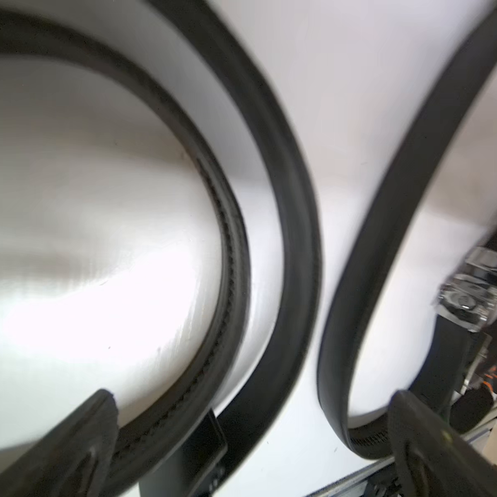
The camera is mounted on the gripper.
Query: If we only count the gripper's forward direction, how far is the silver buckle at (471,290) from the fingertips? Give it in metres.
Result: 0.160
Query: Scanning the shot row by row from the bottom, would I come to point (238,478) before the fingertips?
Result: yes
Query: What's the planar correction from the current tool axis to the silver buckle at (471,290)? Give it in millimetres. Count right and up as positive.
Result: [+212, -69]
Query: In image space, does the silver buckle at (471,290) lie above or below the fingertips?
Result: above
